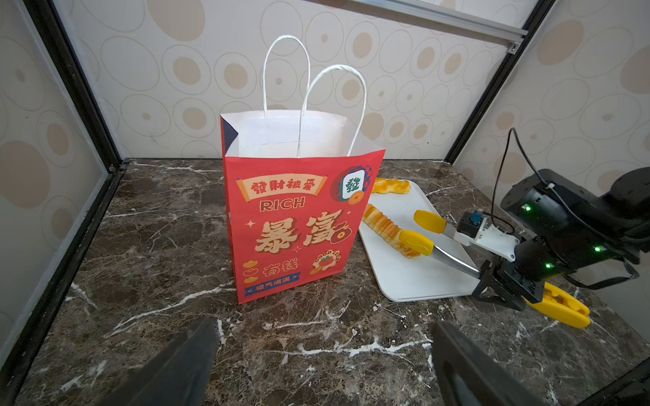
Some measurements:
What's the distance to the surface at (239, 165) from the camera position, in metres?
About 0.237 metres.
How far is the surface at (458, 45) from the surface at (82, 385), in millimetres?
Around 1078 millimetres, point to point.
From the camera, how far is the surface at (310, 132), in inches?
It's roughly 15.5 inches from the lens.
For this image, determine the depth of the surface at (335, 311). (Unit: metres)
About 0.417 metres.
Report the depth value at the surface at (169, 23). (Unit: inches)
Looks like 19.4 inches.
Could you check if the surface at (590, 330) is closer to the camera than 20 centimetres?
no
